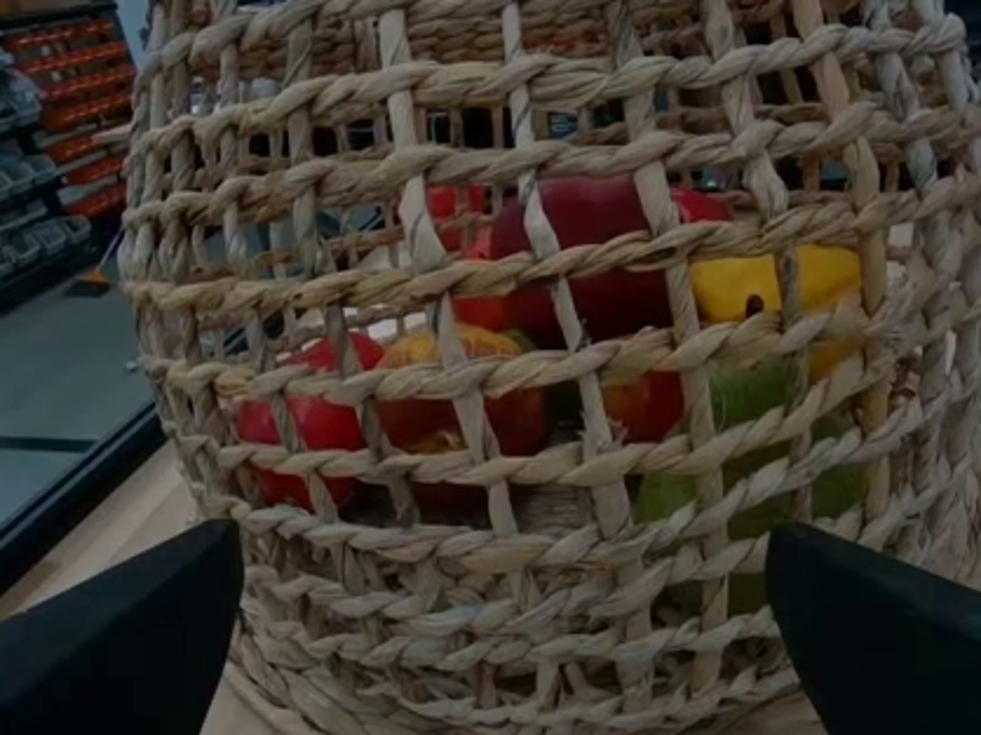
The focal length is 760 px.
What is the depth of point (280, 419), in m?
0.204
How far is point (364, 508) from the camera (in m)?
0.213
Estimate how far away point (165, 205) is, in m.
0.217
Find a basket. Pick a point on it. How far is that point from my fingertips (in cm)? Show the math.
Where the fingertips would meet: at (522, 563), depth ≈ 11.0 cm
Basket: at (724, 388), depth ≈ 18.4 cm
Ahead = object depth - fingertip depth = 18.4 - 11.0 = 7.4 cm
Right of the fingertips ≈ 5.6 cm
Down from the fingertips ≈ -2.9 cm
Total distance = sqrt(ahead^2 + right^2 + down^2) = sqrt(7.4^2 + 5.6^2 + (-2.9)^2) = 9.7 cm
